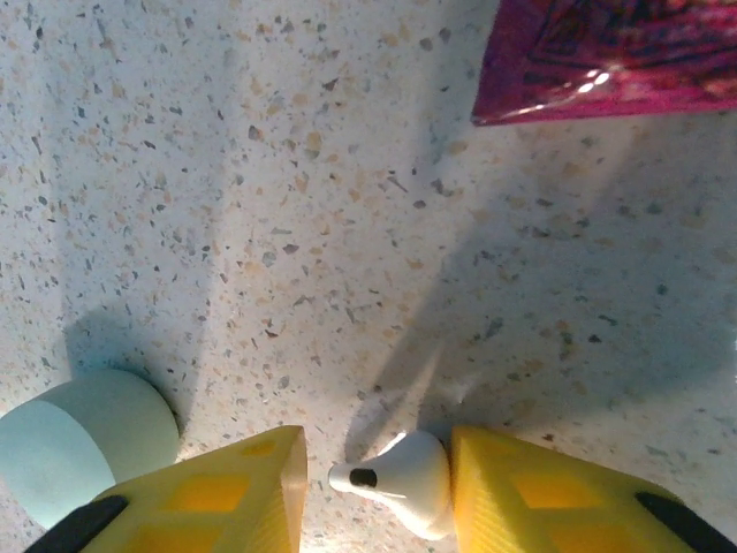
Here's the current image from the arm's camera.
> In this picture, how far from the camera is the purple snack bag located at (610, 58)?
46 mm
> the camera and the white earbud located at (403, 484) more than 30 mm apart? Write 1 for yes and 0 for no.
1
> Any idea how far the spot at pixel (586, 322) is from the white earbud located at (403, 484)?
44 mm
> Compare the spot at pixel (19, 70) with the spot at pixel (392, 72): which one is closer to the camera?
The spot at pixel (392, 72)
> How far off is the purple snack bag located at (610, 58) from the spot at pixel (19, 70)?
137 mm
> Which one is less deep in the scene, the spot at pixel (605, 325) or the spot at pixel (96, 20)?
The spot at pixel (605, 325)
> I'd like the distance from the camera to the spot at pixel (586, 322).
76 mm
